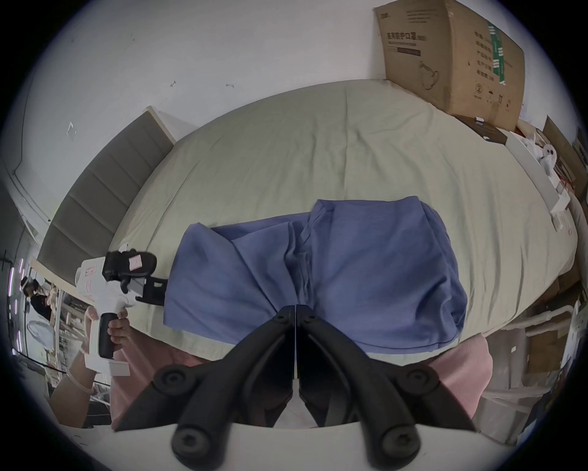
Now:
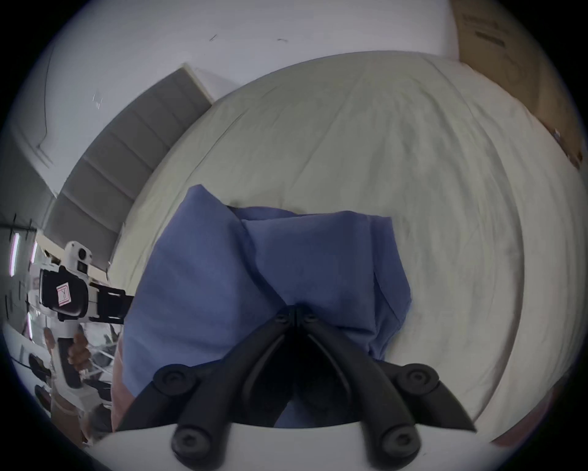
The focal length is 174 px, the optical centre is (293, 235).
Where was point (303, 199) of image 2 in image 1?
[224, 224]
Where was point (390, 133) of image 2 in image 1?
[273, 178]
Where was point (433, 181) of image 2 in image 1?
[285, 204]
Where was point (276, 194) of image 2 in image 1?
[213, 223]
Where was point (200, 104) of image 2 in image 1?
[164, 146]
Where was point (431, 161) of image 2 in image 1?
[289, 192]
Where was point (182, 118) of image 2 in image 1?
[149, 159]
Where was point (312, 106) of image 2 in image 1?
[239, 160]
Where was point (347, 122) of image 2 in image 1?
[253, 174]
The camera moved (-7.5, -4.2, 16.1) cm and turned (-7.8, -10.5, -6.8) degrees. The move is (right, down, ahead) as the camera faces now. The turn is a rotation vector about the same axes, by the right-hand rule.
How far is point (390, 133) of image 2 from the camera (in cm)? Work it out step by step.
Same point in image 1: (273, 178)
Lens distortion: too large to triangulate
Depth by eye ≈ 15.7 cm
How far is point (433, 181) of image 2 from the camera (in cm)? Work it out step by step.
Same point in image 1: (285, 204)
Lens distortion: too large to triangulate
Depth by eye ≈ 11.5 cm
